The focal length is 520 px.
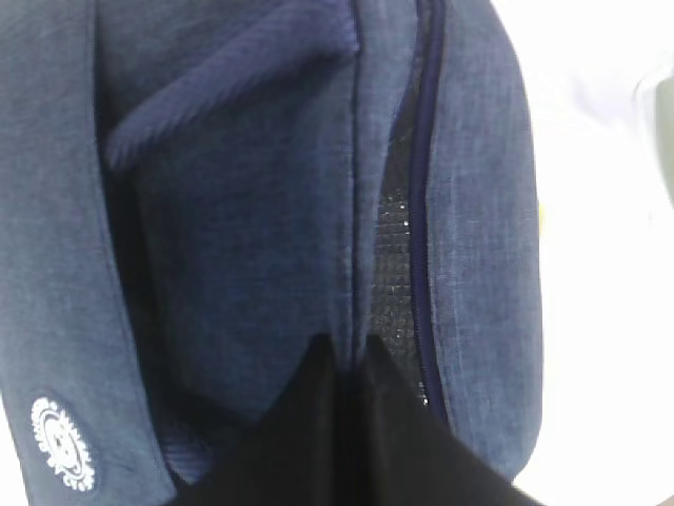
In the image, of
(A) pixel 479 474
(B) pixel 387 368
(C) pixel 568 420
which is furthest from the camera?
(C) pixel 568 420

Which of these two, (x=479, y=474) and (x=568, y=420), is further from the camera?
(x=568, y=420)

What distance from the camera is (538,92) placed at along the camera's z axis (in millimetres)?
457

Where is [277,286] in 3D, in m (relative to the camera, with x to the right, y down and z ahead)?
(-0.013, 0.011, 0.115)

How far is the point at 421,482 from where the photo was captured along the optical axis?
6.5 cm

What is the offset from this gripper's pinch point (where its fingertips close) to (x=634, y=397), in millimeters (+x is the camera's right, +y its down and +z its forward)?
(252, 107, 327)

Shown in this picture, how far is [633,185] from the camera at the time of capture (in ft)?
1.601

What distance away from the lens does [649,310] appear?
46.9 cm

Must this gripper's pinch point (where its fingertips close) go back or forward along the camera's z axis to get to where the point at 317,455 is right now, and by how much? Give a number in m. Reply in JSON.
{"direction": "back", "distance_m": 0.048}

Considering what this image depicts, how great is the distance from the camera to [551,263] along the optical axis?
1.396ft

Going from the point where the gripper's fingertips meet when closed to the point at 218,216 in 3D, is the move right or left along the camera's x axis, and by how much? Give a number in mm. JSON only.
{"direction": "left", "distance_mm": 29}

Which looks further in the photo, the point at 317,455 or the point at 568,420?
the point at 568,420

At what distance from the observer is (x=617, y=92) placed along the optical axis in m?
0.505

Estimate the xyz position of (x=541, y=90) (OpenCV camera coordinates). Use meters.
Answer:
(0.180, -0.128, 0.459)

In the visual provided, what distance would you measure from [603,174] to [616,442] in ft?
0.755

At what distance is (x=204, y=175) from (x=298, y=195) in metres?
0.024

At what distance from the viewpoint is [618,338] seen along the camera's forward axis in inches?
17.61

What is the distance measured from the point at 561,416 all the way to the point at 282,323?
37.0cm

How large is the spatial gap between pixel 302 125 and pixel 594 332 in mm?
412

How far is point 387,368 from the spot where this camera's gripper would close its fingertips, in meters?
0.024

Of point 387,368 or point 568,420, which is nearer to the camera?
point 387,368

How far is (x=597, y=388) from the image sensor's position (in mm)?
429

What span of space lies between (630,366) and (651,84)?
281mm

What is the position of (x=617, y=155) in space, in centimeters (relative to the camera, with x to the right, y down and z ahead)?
(26.1, -7.5, 48.6)

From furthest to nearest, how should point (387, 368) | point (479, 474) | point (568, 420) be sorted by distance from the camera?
point (568, 420), point (387, 368), point (479, 474)

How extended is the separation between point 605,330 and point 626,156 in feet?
0.551

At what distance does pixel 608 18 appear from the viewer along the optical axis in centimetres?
52.3
